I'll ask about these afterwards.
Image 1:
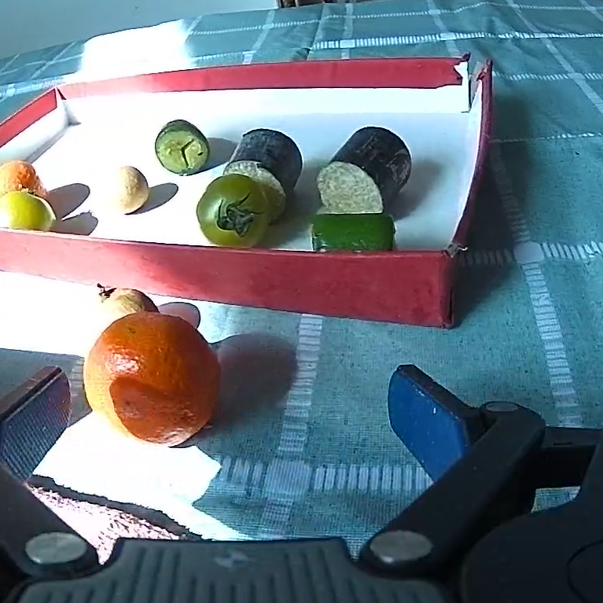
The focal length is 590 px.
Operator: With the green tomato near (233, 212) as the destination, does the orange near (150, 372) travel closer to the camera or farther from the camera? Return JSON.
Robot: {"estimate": "farther"}
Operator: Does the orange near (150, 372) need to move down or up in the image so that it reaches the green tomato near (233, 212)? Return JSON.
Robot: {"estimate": "up"}
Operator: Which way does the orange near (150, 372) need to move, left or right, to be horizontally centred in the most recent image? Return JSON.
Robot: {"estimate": "right"}
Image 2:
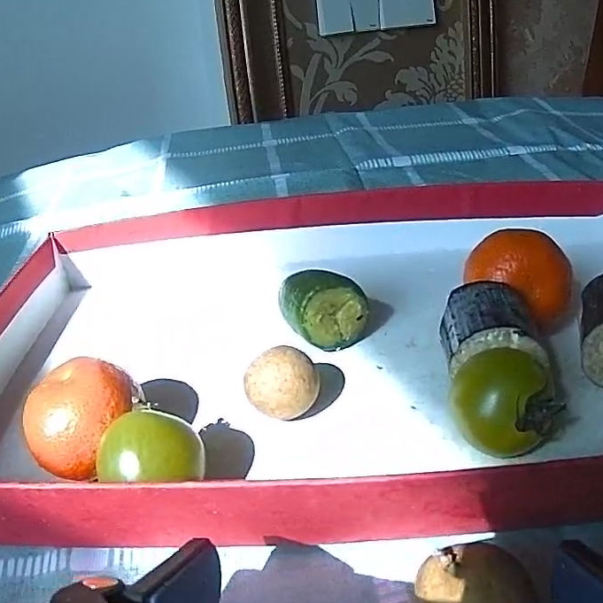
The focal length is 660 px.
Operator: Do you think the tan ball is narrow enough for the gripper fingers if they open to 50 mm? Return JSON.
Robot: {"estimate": true}
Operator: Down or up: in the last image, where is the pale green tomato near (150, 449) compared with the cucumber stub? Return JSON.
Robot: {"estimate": "down"}
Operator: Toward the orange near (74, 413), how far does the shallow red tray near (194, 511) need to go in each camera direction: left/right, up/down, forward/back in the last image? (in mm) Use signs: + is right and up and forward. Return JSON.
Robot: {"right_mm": -47, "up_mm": 26, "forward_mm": 21}
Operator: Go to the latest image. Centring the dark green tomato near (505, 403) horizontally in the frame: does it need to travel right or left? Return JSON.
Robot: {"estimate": "left"}
